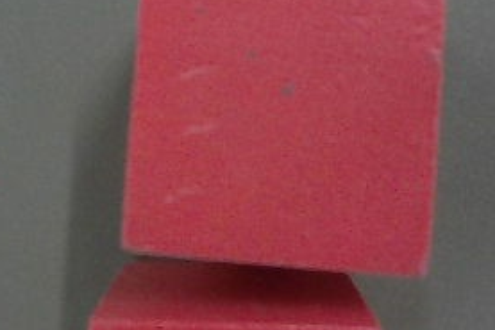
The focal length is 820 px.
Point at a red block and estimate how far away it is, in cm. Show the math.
Location: (290, 82)
Opposite edges: (132, 106), (437, 127)
Size in the image = √((437 − 132)² + (127 − 106)²) = 306 px
Actual size ≈ 5.0 cm
Distance from the camera = focal length × actual size ÷ size in the image = 820 × 5.0 ÷ 306 = 13.4 cm
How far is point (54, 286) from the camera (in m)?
0.19
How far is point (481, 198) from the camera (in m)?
0.18
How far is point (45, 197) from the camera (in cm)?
19.0
